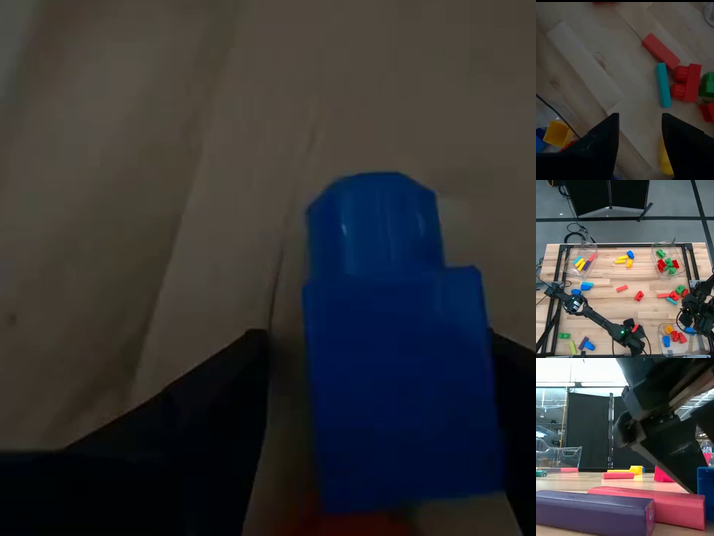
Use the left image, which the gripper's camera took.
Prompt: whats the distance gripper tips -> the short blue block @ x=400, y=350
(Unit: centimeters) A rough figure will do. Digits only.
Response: 3

